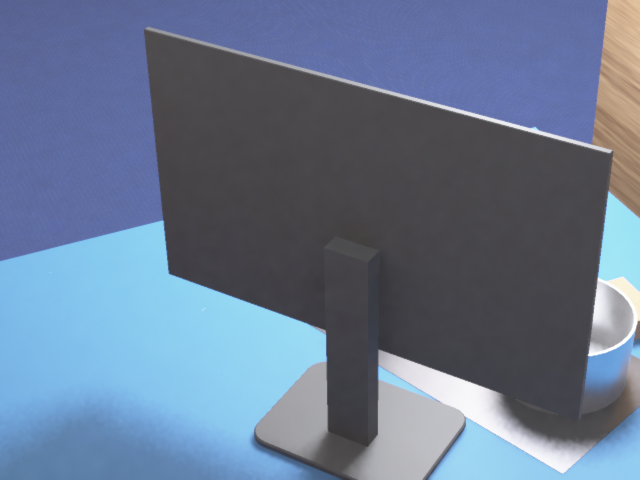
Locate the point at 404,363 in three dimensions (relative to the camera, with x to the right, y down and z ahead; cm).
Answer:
(10.9, 15.9, 175.5)

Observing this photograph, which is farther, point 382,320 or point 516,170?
point 382,320

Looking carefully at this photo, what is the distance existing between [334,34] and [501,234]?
2.73 meters

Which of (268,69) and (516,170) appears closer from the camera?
(516,170)

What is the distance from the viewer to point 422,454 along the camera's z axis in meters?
1.60

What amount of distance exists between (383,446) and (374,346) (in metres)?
0.14

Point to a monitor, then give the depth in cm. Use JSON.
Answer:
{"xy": [379, 245], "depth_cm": 147.8}

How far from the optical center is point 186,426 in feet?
5.47

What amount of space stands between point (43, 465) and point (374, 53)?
2.50 m

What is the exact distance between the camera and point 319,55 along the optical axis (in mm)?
3932

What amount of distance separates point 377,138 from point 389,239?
122 millimetres

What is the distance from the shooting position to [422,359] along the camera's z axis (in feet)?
5.03

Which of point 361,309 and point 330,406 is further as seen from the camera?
point 330,406

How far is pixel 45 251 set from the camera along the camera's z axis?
1.98 meters

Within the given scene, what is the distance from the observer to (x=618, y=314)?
5.669 ft

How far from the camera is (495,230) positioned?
1383mm

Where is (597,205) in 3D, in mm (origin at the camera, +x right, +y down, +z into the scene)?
(265, -33, 1303)

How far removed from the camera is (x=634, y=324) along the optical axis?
5.446ft
